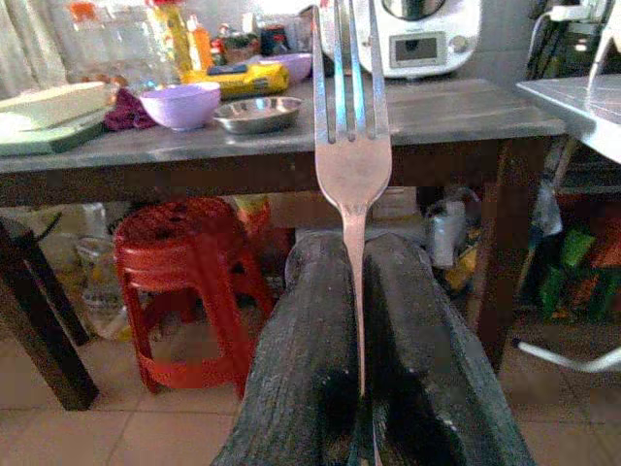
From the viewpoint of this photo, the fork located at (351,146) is 4.6 in away.
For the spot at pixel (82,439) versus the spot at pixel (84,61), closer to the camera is the spot at pixel (82,439).
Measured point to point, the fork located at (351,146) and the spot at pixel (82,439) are 46.5 in apart.
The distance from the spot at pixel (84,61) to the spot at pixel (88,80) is 6.3 in.
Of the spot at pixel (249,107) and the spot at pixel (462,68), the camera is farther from the spot at pixel (462,68).
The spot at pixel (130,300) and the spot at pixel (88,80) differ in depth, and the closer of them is the spot at pixel (130,300).
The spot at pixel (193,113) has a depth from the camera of 26.1 in.
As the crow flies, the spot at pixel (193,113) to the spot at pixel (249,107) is 3.9 in.
